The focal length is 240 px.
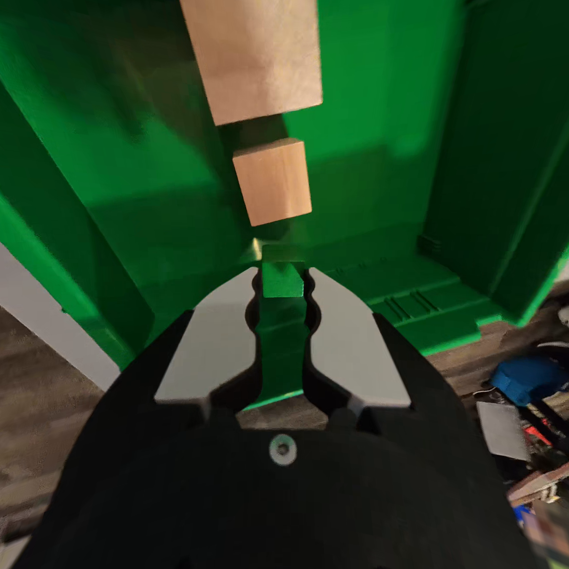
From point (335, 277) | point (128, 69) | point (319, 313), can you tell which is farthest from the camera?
point (335, 277)

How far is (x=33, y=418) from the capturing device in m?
1.250

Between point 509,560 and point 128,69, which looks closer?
point 509,560

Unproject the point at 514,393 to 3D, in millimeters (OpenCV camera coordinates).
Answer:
(1967, 933, 2045)

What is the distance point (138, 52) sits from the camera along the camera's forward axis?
0.123 m

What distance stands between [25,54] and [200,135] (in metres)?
0.083

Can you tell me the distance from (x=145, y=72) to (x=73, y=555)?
0.609ft

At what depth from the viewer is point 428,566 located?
3.7cm

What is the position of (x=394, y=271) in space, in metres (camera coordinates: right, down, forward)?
(0.103, -0.013, 0.223)

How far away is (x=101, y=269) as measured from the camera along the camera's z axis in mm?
161

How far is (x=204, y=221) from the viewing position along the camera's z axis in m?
0.179

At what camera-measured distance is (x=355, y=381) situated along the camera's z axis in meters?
0.069

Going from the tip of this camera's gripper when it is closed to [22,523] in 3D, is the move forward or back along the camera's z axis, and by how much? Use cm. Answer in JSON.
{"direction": "forward", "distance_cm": 171.9}

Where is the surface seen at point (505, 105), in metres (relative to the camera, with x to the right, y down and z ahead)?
(0.130, -0.105, 0.140)

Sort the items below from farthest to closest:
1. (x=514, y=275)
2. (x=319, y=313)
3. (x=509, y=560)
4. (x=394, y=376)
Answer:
(x=514, y=275) > (x=319, y=313) > (x=394, y=376) > (x=509, y=560)

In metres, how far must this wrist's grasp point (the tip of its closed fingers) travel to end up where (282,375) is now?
0.072

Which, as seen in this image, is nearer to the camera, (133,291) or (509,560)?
(509,560)

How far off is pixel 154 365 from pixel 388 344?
0.249 ft

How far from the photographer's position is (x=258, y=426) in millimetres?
1782

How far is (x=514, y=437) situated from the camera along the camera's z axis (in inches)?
82.37

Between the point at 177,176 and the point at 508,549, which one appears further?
the point at 177,176

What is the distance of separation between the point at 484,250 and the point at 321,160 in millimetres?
138

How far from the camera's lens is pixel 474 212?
0.176 metres

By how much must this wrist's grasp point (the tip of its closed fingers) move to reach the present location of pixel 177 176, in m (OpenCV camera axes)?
(-0.071, -0.065, 0.013)

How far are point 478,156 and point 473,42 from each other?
0.066 meters

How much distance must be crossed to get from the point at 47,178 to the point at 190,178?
0.076 metres

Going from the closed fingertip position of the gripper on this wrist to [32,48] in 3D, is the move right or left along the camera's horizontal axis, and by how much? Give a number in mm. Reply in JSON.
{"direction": "left", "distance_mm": 121}
